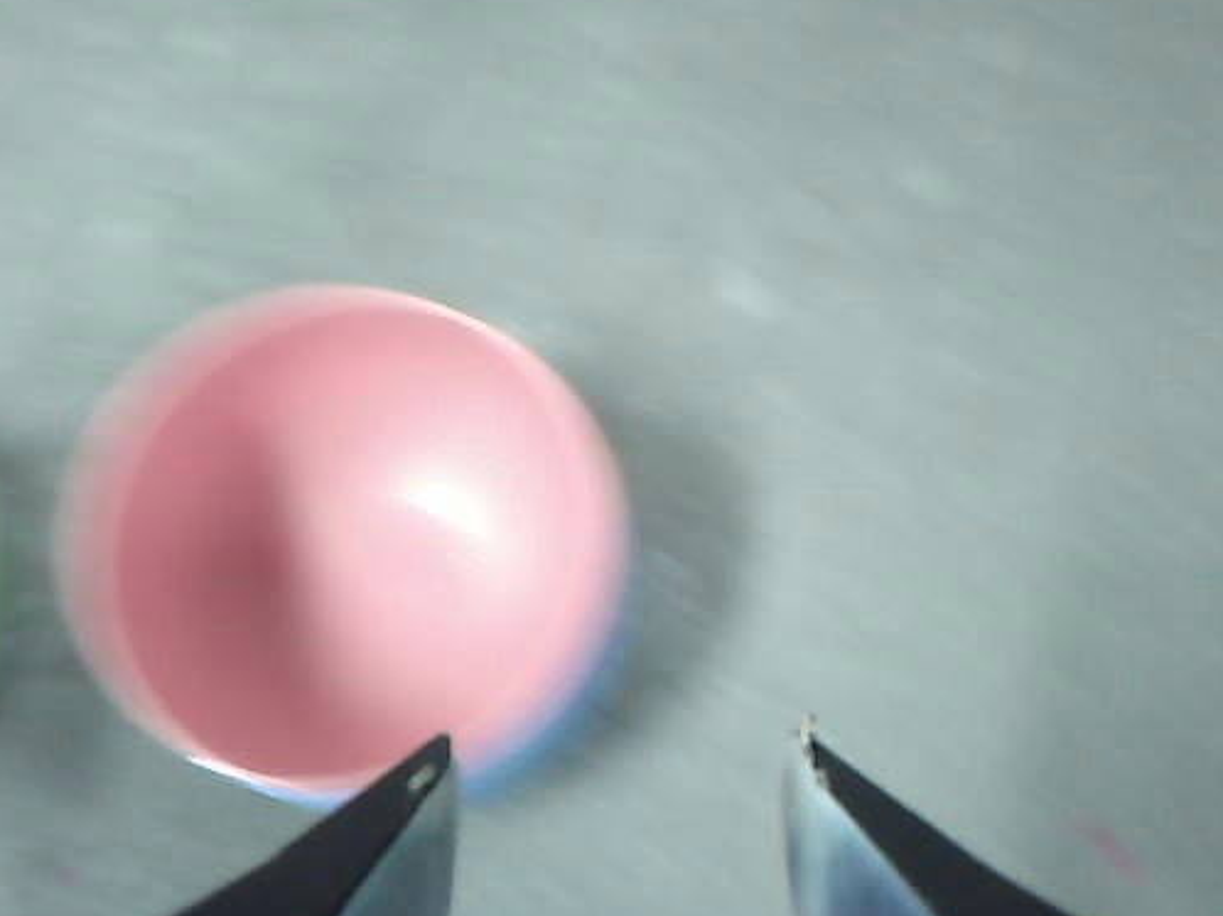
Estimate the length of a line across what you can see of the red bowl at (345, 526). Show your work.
True span ≈ 15.3 cm
Edges: (272, 786), (418, 300)
Span in pixels = √((418 − 272)² + (786 − 300)²) = 507 px
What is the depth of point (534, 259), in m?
0.491
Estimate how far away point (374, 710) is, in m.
0.365
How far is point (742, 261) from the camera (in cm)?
46.5
